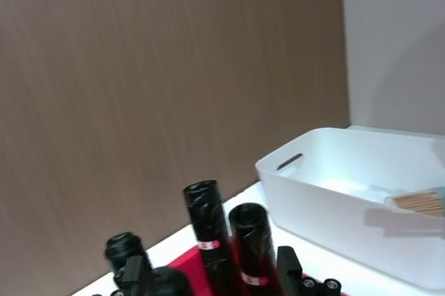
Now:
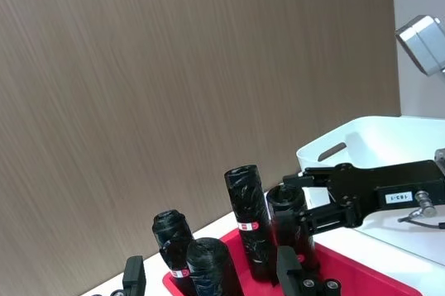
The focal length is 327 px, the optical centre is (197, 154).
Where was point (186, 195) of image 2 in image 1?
[142, 209]
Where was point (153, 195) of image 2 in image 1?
[106, 210]
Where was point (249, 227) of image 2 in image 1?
[209, 246]
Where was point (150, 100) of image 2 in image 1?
[103, 108]
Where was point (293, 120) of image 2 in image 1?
[251, 130]
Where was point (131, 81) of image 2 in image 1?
[82, 87]
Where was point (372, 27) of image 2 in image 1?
[326, 40]
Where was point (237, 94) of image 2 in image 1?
[196, 103]
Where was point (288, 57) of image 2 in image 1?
[247, 66]
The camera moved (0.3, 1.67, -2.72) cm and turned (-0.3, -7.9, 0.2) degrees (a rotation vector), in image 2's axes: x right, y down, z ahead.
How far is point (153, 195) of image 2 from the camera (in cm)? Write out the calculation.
In image 1: (106, 210)
Lens distortion: small
With the camera's turn undone = (106, 210) rotated by (0.3, 7.9, -0.2) degrees = (153, 207)
Parallax in y = 207 - 195 = 12 px
Pixels from centre = 207 - 154 = 53 px
Depth = (focal length * move down - pixels from centre * move ahead) / parallax = (327 * 1.67 - 53 * (-2.72)) / 12 = (546.09 - (-144.16)) / 12 = 690.25 / 12 = 57.5 cm
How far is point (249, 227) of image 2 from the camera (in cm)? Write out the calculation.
In image 1: (209, 246)
Lens distortion: small
With the camera's turn undone = (209, 246) rotated by (0.3, 7.9, -0.2) degrees = (255, 245)
Parallax in y = 245 - 227 = 18 px
Pixels from centre = 245 - 154 = 91 px
Depth = (focal length * move down - pixels from centre * move ahead) / parallax = (327 * 1.67 - 91 * (-2.72)) / 18 = (546.09 - (-247.52)) / 18 = 793.61 / 18 = 44.1 cm
